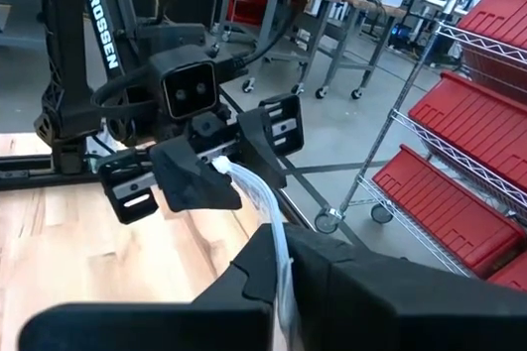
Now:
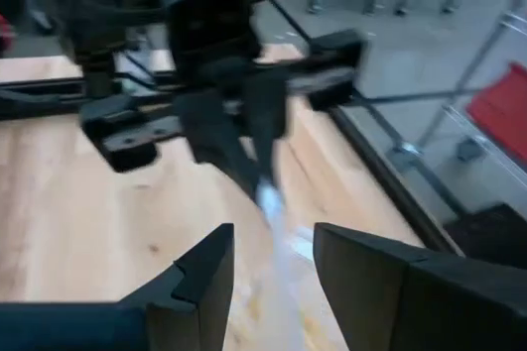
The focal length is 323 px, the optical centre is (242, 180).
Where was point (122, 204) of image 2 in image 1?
[92, 271]
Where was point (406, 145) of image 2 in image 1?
[331, 209]
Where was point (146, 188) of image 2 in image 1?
[113, 256]
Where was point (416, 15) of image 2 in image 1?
[331, 98]
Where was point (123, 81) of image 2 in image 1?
[90, 160]
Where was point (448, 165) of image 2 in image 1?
[365, 226]
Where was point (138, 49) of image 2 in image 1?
[102, 130]
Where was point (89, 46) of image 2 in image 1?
[69, 133]
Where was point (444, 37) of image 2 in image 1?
[354, 117]
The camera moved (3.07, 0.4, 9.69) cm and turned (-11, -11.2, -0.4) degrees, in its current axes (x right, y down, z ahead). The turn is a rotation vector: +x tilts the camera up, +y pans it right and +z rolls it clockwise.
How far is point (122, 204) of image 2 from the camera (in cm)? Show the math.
In image 1: (92, 271)
Lens distortion: small
Without the rotation = (92, 271) rotated by (11, 11.2, 0.4) degrees = (166, 202)
Parallax in x = 166 - 122 = 44 px
Pixels from centre = 166 - 242 = -76 px
Depth = (focal length * move right - pixels from centre * move ahead) / parallax = (323 * 3.07 - (-76) * 9.69) / 44 = (991.61 - (-736.44)) / 44 = 1728.05 / 44 = 39.3 cm
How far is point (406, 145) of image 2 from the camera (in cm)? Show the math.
In image 1: (331, 209)
Lens distortion: small
Without the rotation = (331, 209) rotated by (11, 11.2, 0.4) degrees = (404, 147)
Parallax in x = 404 - 406 = -2 px, too small to triangulate
Depth: about 145.5 cm
